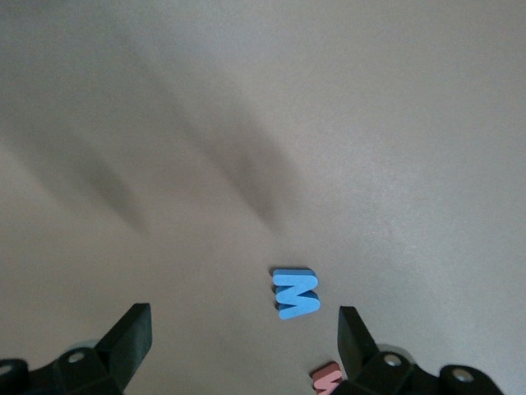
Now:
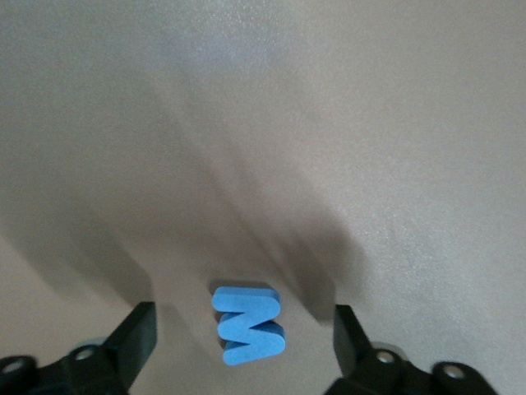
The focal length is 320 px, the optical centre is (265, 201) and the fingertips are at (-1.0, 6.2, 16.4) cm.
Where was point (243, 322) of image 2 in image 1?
[293, 292]
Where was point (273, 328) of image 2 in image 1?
[312, 295]
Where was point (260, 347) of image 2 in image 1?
[304, 307]
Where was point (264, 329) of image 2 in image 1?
[306, 296]
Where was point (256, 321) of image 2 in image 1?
[301, 291]
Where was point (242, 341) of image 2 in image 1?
[291, 303]
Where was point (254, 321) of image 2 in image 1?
[300, 291]
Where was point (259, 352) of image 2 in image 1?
[303, 310]
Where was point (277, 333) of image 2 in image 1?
[315, 298]
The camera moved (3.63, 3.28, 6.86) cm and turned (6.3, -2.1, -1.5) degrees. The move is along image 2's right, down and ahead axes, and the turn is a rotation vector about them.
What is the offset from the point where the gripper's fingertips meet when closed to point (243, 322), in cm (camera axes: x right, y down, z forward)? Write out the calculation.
Match in image 1: (293, 292)
Lens distortion: small
With the camera's turn undone = (293, 292) rotated by (-6.3, 2.1, 1.5) degrees = (303, 333)
Parallax in x = 303 - 243 = 60 px
Pixels from centre = 303 - 265 = 38 px
Depth = (focal length * move right - pixels from centre * move ahead) / parallax = (320 * 3.63 - 38 * 6.86) / 60 = (1161.6 - 260.68) / 60 = 900.92 / 60 = 15.0 cm
Right of the camera = (x - centre x) * depth / focal length = (243 - 265) * 15.0 / 320 = -1.0 cm
Down from the camera = (y - centre y) * depth / focal length = (322 - 201) * 15.0 / 320 = 5.7 cm
Offset = (right, down, depth) - fingertips = (-1.0, 5.7, 15.0) - (-1.0, 6.2, 16.4) = (0.0, -0.5, -1.4) cm
Between the fingers? yes
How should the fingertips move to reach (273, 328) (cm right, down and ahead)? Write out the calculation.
Match in image 1: (312, 295)
Lens distortion: small
With the camera's turn undone = (312, 295) rotated by (-6.3, 2.1, 1.5) degrees = (323, 337)
Parallax in x = 323 - 273 = 50 px
Pixels from centre = 323 - 265 = 58 px
Depth = (focal length * move right - pixels from centre * move ahead) / parallax = (320 * 3.63 - 58 * 6.86) / 50 = (1161.6 - 397.88) / 50 = 763.72 / 50 = 15.3 cm
Right of the camera = (x - centre x) * depth / focal length = (273 - 265) * 15.3 / 320 = 0.4 cm
Down from the camera = (y - centre y) * depth / focal length = (328 - 201) * 15.3 / 320 = 6.1 cm
Offset = (right, down, depth) - fingertips = (0.4, 6.1, 15.3) - (-1.0, 6.2, 16.4) = (1.4, -0.1, -1.1) cm
Between the fingers? yes
